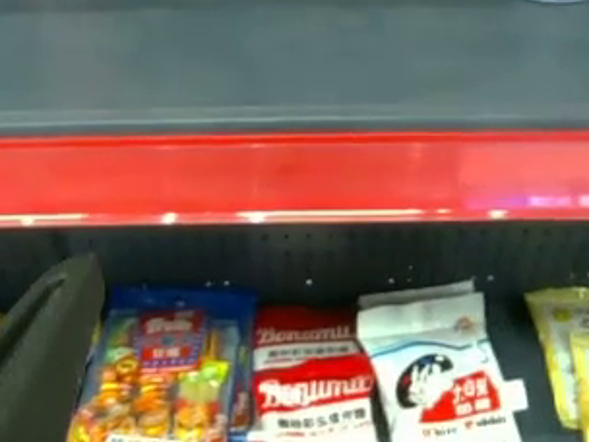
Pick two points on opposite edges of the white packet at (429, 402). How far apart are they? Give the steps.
Physical size ~ 11.8 cm
Opposite edges: (387, 415), (499, 383)
Apparent size = sqrt((499 - 387)**2 + (415 - 383)**2) = 116 px
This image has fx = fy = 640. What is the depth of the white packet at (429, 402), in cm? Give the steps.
Distance from the camera = focal length * physical size / apparent size = 640 * 11.8 / 116 = 65.1 cm
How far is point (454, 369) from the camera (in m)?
0.65
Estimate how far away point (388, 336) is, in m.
0.67
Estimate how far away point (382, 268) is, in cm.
74.5
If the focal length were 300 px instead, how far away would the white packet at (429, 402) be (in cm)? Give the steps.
Distance from the camera = focal length * physical size / apparent size = 300 * 11.8 / 116 = 30.5 cm
